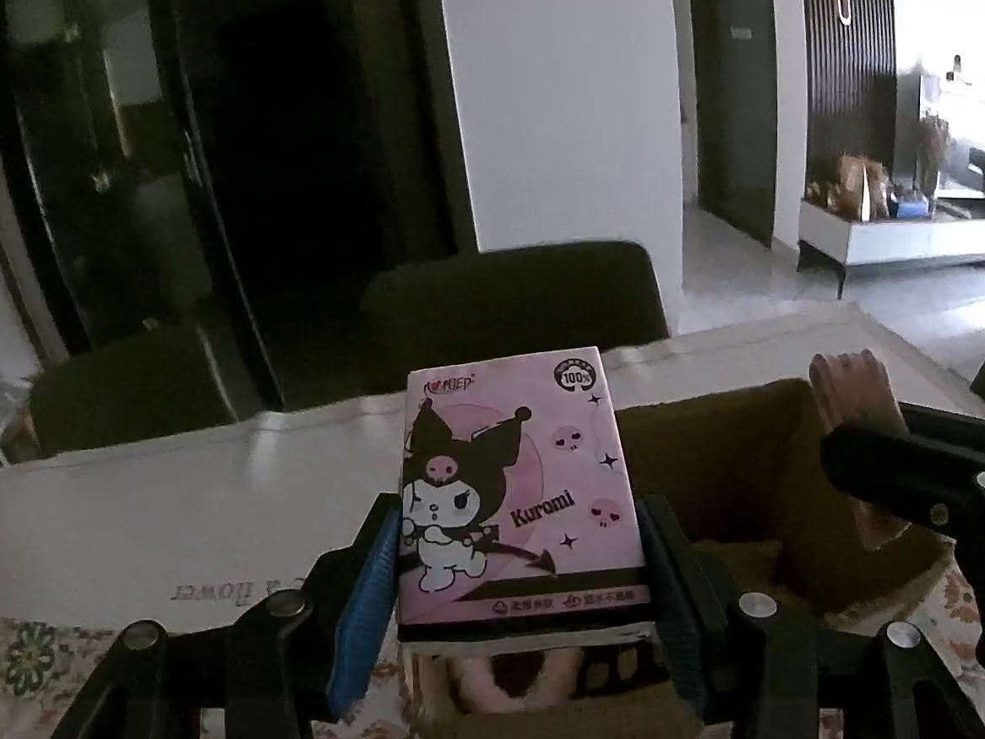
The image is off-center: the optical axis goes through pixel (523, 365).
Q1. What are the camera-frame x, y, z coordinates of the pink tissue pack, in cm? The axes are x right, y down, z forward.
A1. (0.0, 3.1, 10.4)

